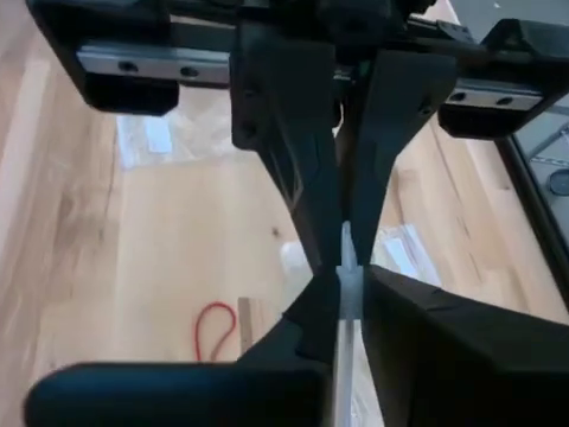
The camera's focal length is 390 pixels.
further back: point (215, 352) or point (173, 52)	point (215, 352)
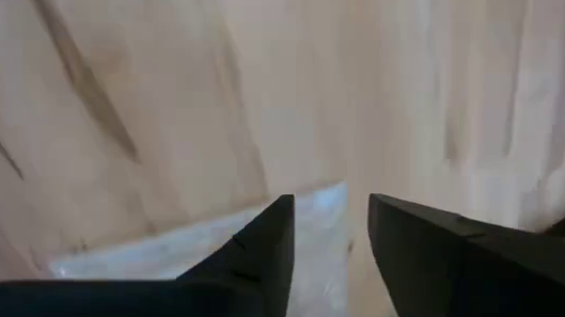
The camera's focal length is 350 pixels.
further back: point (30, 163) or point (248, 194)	point (248, 194)
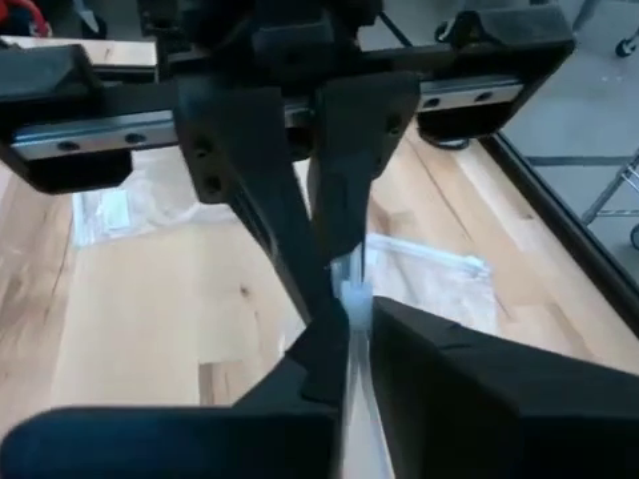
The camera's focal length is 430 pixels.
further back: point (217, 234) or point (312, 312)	point (217, 234)
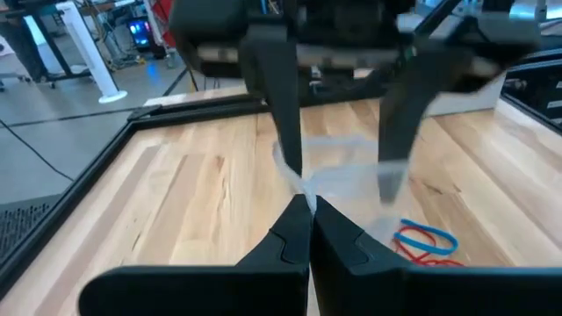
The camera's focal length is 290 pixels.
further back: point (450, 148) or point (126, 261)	point (450, 148)
